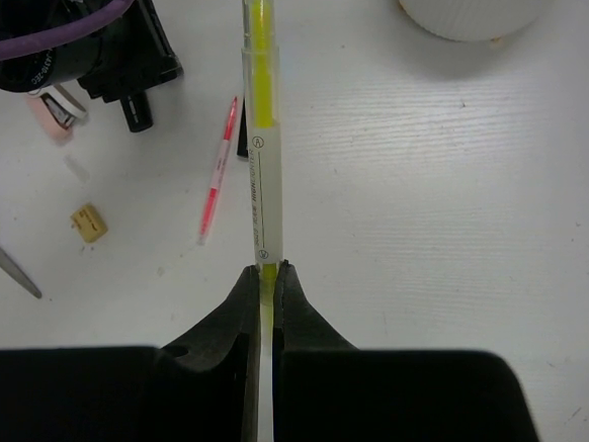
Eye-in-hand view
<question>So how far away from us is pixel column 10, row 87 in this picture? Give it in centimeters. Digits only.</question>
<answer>21</answer>
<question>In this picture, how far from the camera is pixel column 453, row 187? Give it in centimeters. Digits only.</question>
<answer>36</answer>
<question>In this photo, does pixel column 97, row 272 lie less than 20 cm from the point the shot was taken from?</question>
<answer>no</answer>
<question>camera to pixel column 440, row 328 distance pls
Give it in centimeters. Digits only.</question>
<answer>35</answer>
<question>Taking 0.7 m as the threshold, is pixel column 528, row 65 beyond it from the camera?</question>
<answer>no</answer>
